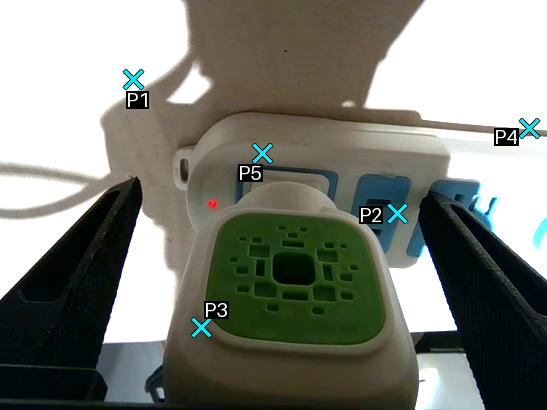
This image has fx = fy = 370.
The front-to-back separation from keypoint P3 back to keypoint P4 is 9 cm.
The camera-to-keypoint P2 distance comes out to 15 cm.
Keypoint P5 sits 14 cm from the camera.
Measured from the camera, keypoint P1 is 15 cm away.
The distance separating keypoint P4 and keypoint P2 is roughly 7 cm.
